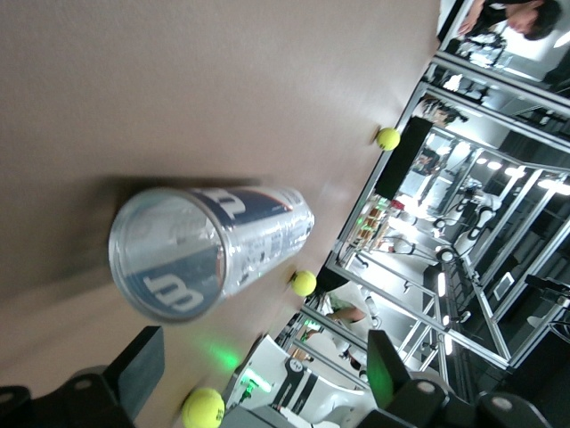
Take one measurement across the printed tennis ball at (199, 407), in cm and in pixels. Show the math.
Physical size: about 6.6 cm
Opposite edges: (183, 407), (224, 407)
Size in the image = 224 - 183 = 41 px
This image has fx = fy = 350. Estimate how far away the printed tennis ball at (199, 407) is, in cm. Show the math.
Depth = focal length * physical size / size in the image = 350 * 6.6 / 41 = 56.3 cm
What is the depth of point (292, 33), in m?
0.273
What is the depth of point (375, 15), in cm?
44.3
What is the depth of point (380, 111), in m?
0.893
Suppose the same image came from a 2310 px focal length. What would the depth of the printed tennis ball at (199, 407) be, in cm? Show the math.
Depth = focal length * physical size / size in the image = 2310 * 6.6 / 41 = 371.9 cm
